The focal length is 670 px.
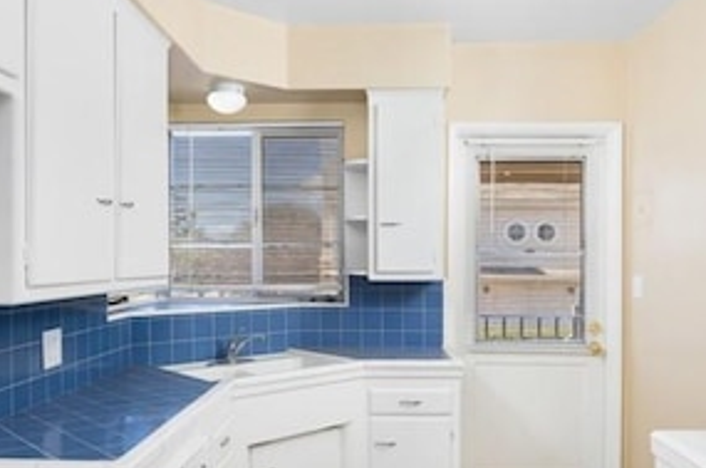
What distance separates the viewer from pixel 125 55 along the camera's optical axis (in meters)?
2.08

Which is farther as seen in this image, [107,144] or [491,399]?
[491,399]

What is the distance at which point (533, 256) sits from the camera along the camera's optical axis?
363 cm

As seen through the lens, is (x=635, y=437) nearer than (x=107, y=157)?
No

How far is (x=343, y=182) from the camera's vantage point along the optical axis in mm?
3561

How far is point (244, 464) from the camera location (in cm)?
252

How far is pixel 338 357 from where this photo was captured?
10.1ft

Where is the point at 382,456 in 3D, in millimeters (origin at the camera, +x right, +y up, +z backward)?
(129, -1007, -2944)

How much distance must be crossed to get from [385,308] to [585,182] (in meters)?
1.26

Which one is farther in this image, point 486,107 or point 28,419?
point 486,107

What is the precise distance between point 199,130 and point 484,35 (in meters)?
1.53

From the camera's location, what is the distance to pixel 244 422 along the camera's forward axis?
8.26ft

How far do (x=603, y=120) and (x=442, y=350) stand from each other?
145 cm

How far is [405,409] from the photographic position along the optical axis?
2957mm

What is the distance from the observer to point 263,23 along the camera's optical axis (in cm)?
319

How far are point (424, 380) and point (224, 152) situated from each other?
160cm

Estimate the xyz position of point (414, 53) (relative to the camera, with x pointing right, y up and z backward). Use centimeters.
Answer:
(28, 84, -327)

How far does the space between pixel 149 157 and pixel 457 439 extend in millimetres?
1792

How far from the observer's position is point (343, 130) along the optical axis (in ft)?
11.9

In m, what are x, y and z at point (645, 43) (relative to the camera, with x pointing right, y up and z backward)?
(1.41, 0.90, -3.39)

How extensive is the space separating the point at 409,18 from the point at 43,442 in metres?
2.41
